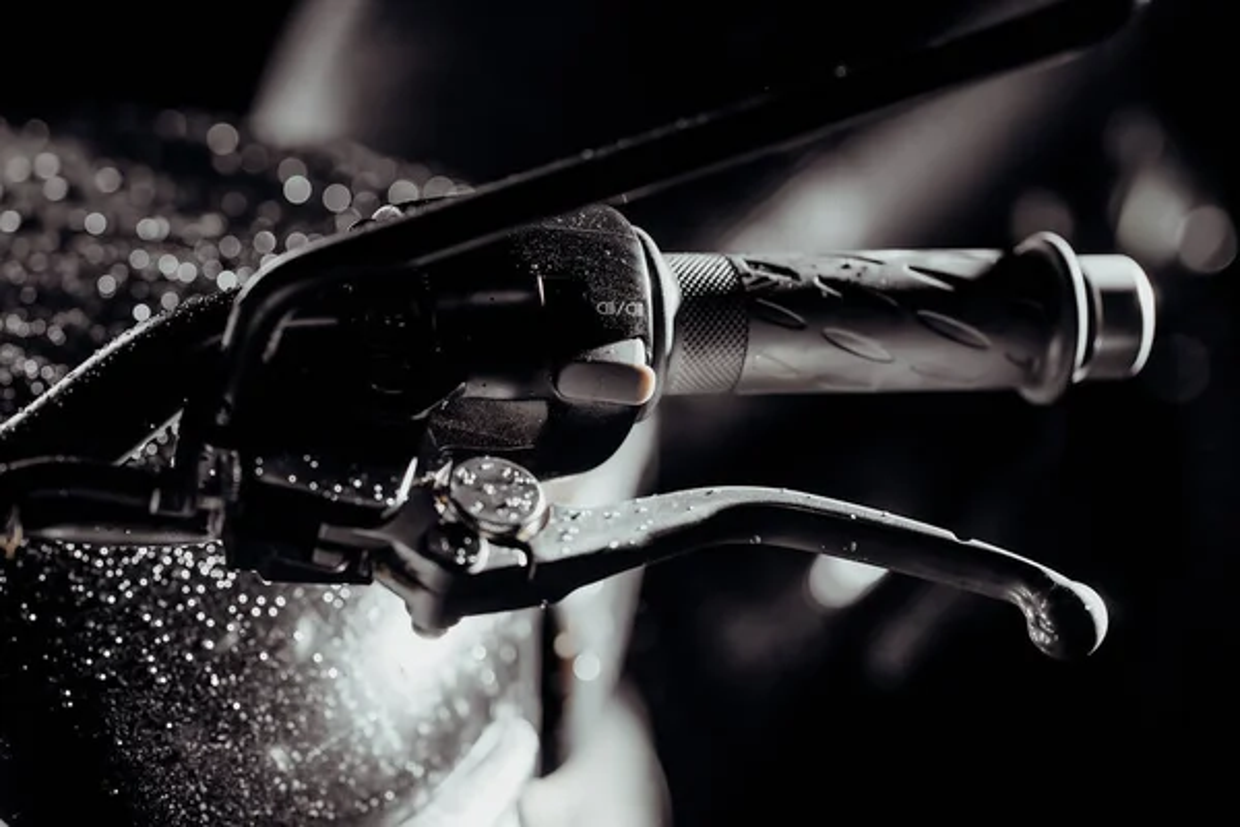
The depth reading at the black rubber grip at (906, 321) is 45.3 centimetres.
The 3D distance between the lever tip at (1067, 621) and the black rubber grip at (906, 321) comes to 8.7 centimetres.
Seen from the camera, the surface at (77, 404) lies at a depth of 40.7 centimetres.
